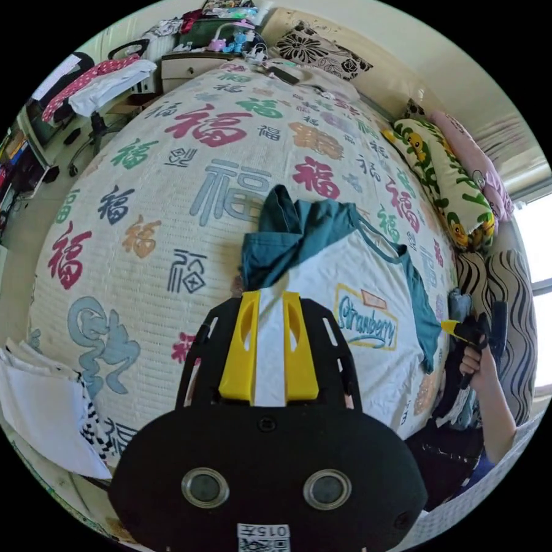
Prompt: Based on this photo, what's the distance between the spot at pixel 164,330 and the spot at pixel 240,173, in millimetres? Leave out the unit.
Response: 329

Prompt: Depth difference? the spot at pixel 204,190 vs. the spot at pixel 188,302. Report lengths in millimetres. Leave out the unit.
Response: 47

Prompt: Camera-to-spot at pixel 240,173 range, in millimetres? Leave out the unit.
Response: 323

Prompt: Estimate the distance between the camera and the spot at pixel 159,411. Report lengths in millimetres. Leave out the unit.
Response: 182

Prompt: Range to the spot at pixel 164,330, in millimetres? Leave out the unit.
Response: 219

